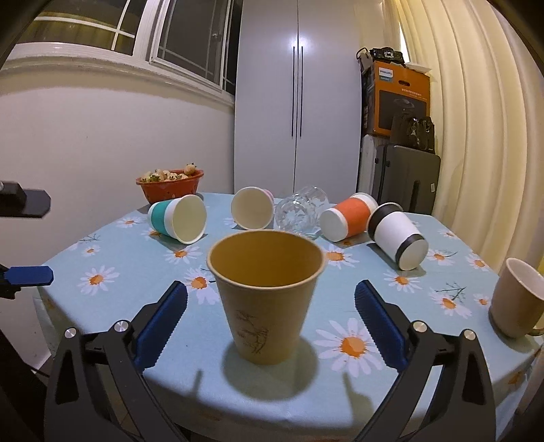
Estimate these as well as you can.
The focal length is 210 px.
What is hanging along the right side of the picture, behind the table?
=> A cream-coloured curtain
depth of the spot at (241,58)
(in mm)
=> 1328 millimetres
Work out how far the red bowl @ (169,185) is from the camera's viewpoint. (in mm)
=> 427 millimetres
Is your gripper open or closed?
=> Your gripper is open, with a gap between its dark fingers.
In terms of depth, which comes first from the camera: the daisy tablecloth @ (112,268) or the spot at (415,173)?
=> the daisy tablecloth @ (112,268)
Is it the orange cup @ (350,221) or the point @ (253,207) that's farther from the camera?
=> the point @ (253,207)
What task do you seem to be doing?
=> Picking up or placing a cup
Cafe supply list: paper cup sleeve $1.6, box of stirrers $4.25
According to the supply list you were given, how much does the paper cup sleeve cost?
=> $1.6
